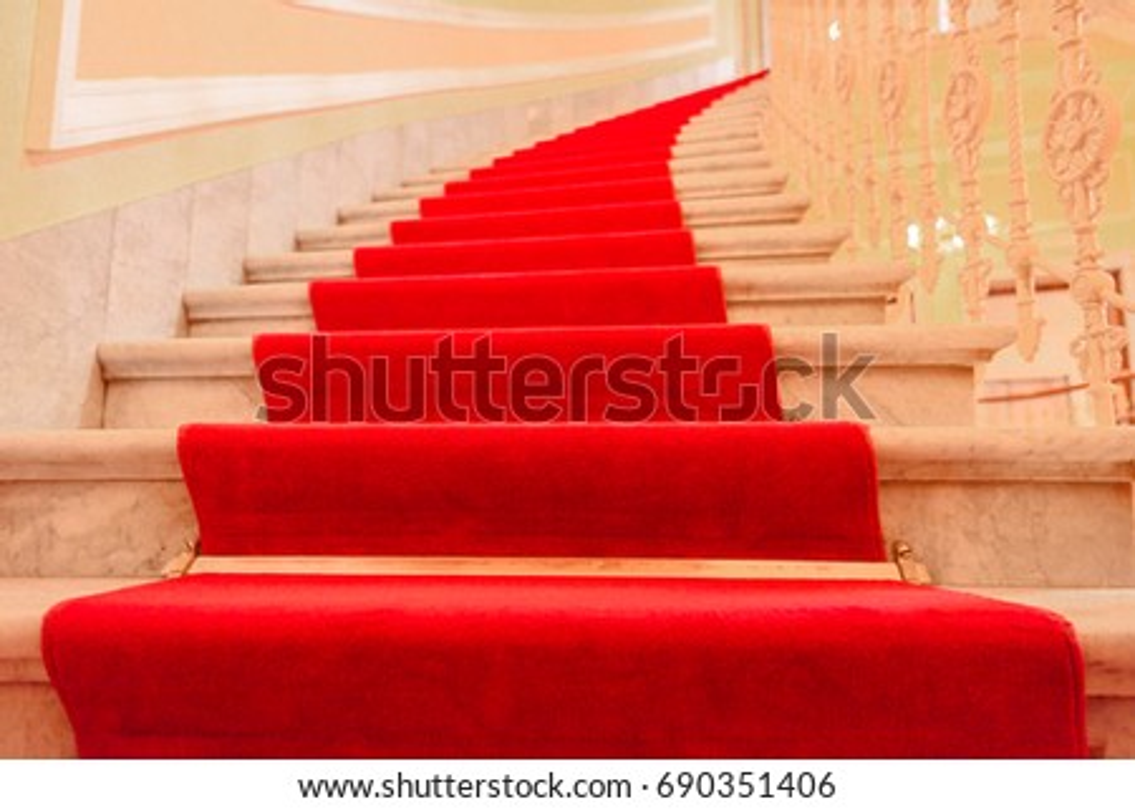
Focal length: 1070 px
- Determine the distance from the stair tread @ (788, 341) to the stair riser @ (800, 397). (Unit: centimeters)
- approximately 10 centimetres
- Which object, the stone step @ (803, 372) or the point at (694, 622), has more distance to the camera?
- the stone step @ (803, 372)
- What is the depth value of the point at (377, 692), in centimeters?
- approximately 129 centimetres
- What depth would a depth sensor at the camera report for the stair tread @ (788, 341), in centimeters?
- approximately 181 centimetres
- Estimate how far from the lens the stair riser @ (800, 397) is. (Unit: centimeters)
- approximately 182 centimetres
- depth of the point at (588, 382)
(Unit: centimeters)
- approximately 183 centimetres
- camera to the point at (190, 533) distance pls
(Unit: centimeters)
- approximately 165 centimetres
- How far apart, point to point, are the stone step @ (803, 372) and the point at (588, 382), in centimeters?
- approximately 36 centimetres
